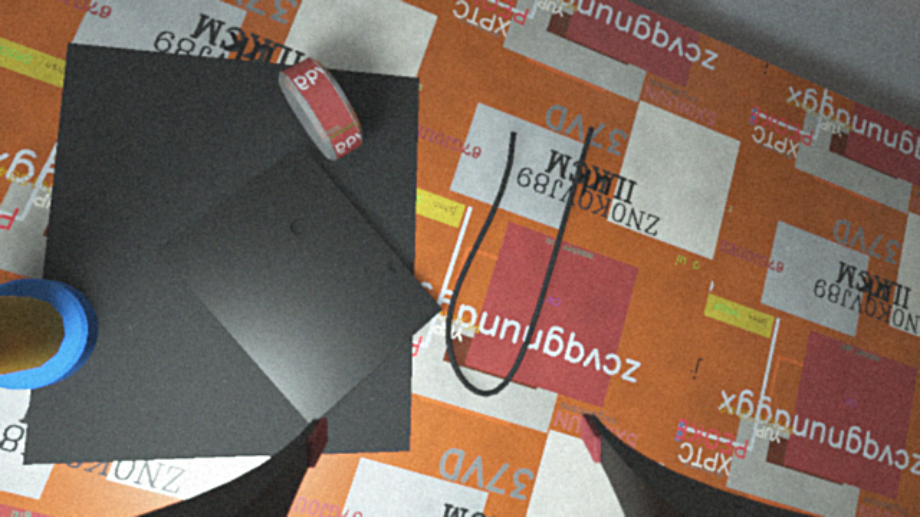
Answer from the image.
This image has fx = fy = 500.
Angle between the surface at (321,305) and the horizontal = 0 degrees
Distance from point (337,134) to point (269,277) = 14 cm
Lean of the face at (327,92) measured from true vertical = 83 degrees
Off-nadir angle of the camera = 12 degrees
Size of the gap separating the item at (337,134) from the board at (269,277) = 1 cm
